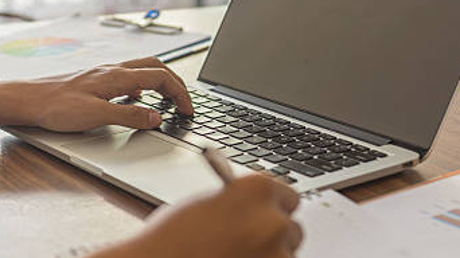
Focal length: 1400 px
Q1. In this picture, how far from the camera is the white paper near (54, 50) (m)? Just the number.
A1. 1.50

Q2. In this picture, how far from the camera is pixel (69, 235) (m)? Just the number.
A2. 1.05

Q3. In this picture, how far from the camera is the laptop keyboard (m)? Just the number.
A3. 1.21

